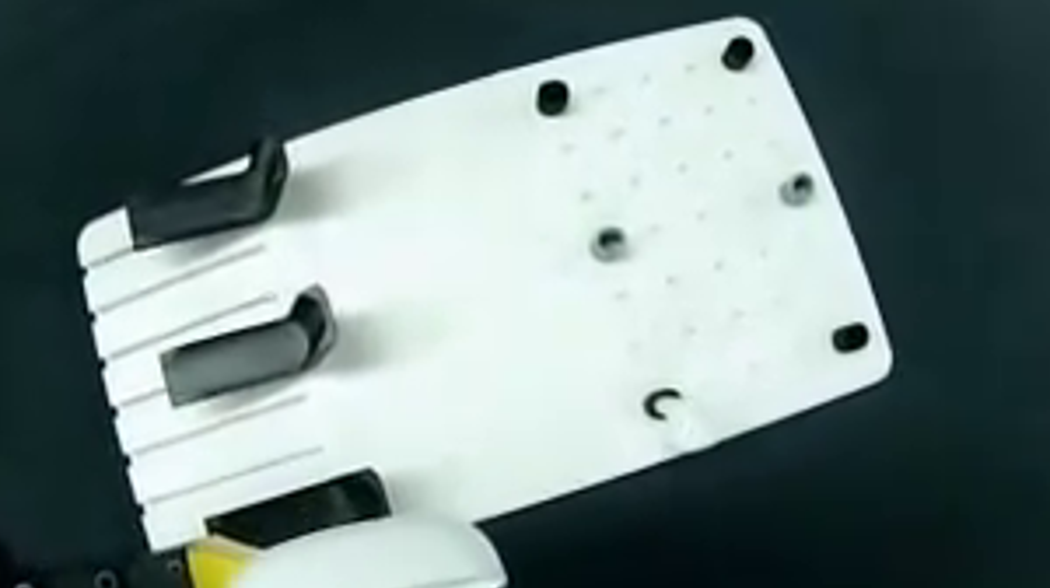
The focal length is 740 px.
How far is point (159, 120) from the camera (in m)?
0.29
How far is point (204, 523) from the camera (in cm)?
24.3
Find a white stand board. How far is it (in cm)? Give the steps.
Pixel: (512, 260)
Edges: (411, 103), (539, 503)
Apparent span = √((539 − 411)² + (503 − 103)²) = 420 px
Real span ≈ 15.9 cm
Depth = focal length × real span ÷ apparent span = 740 × 15.9 ÷ 420 = 28.0 cm
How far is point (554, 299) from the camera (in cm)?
26.4
